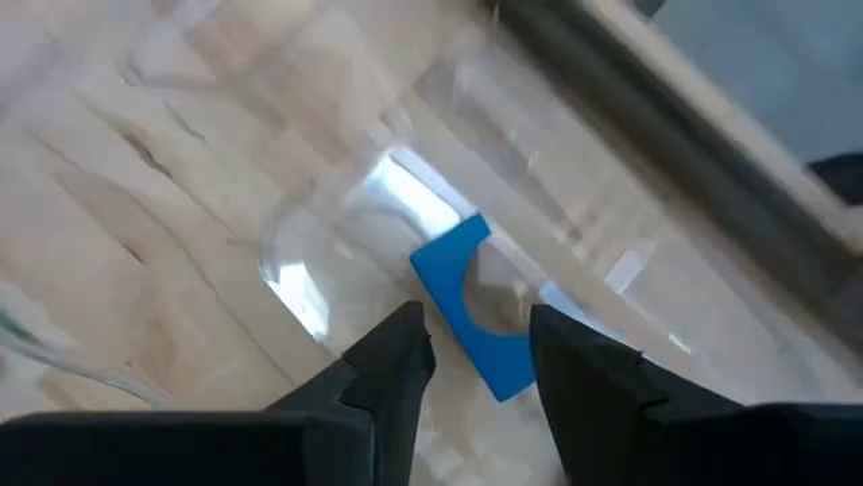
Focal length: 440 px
What is the projected distance from the fingertips to the blue arch block seen at (459, 292) along the approach direction in millimeters? Roughly is fine.
46
Is the pointing axis of your fingers within 30 millimeters of the blue arch block seen at (459, 292)? Return a boolean.
True
